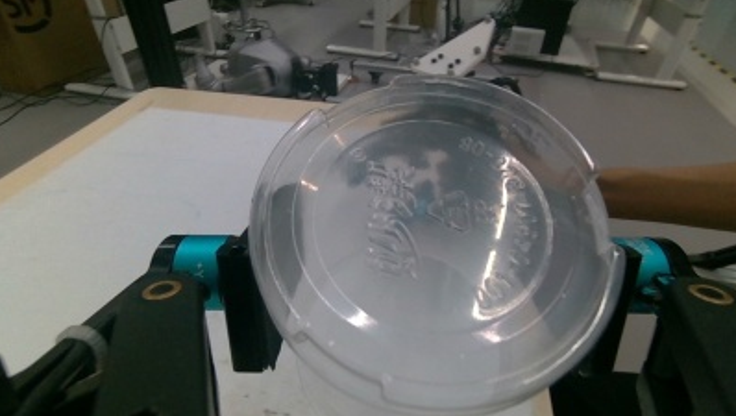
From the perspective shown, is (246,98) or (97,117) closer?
(246,98)

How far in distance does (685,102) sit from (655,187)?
2761 mm

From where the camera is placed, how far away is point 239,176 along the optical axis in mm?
457

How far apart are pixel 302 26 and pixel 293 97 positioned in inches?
58.61

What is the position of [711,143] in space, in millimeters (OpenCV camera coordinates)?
(1746, -330, 2003)

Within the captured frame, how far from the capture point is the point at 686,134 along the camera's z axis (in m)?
2.084

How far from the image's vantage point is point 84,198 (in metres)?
0.417

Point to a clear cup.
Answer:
[435, 243]

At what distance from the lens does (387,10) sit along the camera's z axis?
260.3 cm

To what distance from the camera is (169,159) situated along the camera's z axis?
1.580 ft

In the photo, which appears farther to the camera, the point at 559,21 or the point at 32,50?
the point at 559,21

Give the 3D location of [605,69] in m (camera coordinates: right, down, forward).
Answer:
(1.630, -0.952, 2.718)

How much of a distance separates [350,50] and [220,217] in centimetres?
251.6

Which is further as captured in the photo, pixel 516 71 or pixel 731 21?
pixel 731 21

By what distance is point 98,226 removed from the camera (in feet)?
1.256

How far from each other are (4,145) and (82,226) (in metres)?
1.788

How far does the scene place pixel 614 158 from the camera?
6.032 ft

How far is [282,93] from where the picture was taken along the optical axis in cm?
197.6
